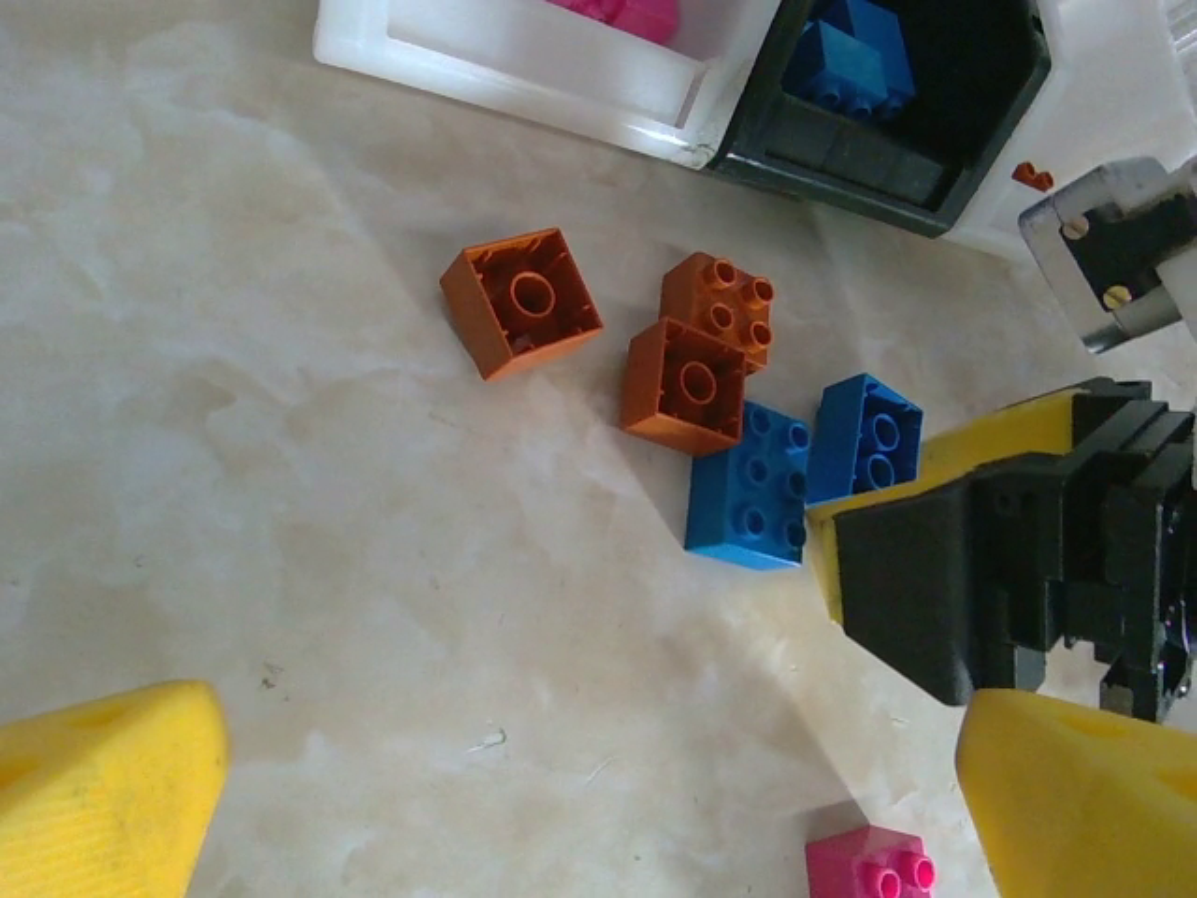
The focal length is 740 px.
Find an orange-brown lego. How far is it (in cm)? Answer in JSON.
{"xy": [520, 307], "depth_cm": 19.4}
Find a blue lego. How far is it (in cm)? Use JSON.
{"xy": [745, 522], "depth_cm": 21.7}
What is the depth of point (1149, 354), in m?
0.428
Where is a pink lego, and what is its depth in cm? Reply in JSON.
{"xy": [870, 861], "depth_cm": 21.4}
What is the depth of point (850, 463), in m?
0.244
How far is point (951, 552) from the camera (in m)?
0.177
